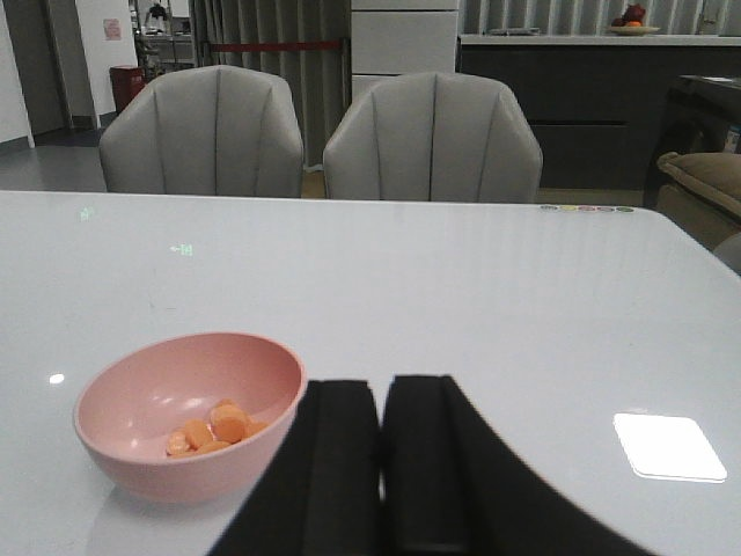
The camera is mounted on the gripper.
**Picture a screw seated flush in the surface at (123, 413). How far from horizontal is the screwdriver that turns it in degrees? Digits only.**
22

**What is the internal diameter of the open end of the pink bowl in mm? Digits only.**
130

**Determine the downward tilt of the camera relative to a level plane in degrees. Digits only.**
24

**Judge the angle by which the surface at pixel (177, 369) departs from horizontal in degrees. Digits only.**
68

